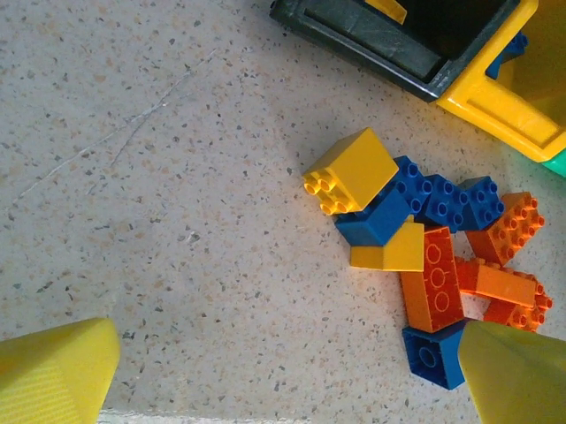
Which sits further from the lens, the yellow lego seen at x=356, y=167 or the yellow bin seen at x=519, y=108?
the yellow bin

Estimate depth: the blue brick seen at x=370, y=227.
19.1 centimeters

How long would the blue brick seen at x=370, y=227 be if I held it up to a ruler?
4.1 centimeters

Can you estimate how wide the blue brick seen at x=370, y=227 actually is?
2.3 centimeters

